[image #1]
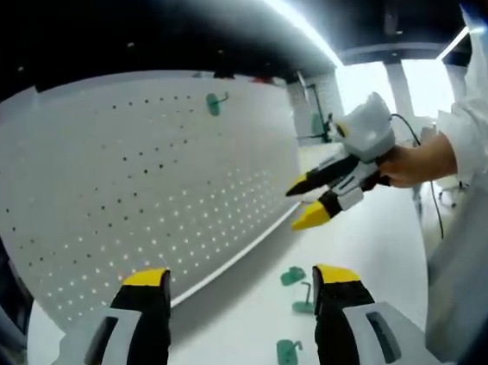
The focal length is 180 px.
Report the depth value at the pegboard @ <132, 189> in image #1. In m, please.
0.221 m

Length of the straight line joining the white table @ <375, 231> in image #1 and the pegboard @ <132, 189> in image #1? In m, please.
0.471 m

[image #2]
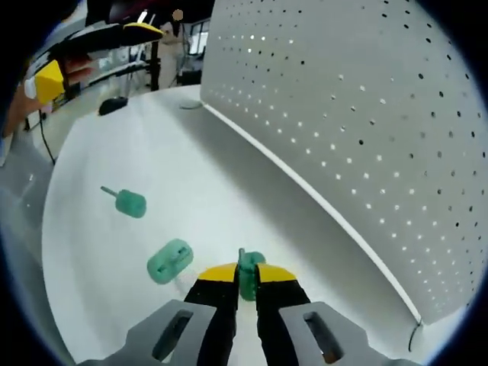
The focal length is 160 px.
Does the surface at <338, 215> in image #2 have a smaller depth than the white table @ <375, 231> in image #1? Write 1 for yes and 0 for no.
1

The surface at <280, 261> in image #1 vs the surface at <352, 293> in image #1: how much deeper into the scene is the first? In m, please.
0.268 m

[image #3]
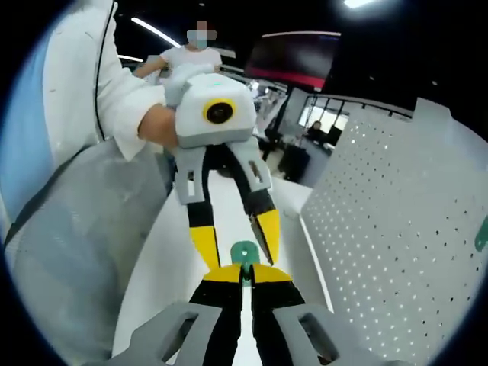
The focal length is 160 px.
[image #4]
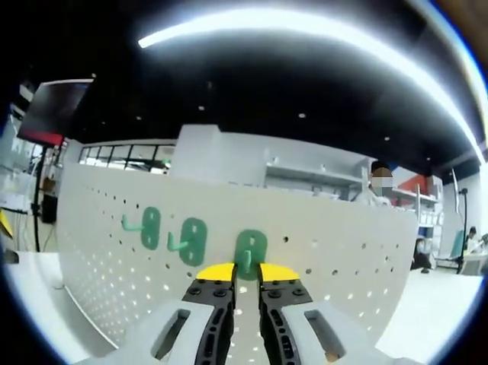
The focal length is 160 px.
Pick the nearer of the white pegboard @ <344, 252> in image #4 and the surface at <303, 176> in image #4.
the white pegboard @ <344, 252> in image #4

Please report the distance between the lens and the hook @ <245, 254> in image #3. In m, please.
0.132 m

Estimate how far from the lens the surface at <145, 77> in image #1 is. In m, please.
2.231 m

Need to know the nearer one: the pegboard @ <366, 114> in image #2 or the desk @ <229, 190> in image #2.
the pegboard

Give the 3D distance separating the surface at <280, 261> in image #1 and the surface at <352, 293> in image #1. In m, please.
0.287 m

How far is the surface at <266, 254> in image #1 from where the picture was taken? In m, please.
0.366 m

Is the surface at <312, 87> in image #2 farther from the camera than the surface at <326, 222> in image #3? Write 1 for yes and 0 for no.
0

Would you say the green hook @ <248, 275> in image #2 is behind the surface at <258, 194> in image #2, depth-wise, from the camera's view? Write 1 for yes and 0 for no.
0

